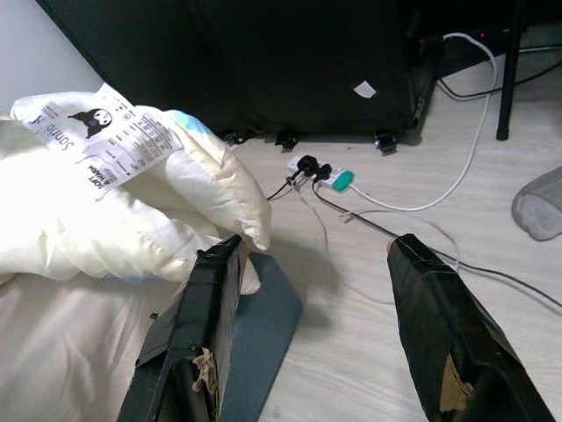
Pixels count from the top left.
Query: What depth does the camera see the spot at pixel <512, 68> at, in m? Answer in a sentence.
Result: Measured from the camera, the spot at pixel <512, 68> is 0.686 m away.
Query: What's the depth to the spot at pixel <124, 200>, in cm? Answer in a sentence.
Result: In this image, the depth of the spot at pixel <124, 200> is roughly 27.2 cm.
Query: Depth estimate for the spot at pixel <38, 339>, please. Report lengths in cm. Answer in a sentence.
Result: The spot at pixel <38, 339> has a depth from the camera of 28.6 cm.
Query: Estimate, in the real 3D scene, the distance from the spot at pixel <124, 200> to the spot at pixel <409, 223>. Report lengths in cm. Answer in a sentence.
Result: Measured point to point, the spot at pixel <124, 200> and the spot at pixel <409, 223> are 59.4 cm apart.
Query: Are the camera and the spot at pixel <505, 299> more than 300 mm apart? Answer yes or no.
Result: yes
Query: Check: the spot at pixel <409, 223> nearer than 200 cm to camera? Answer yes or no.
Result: yes
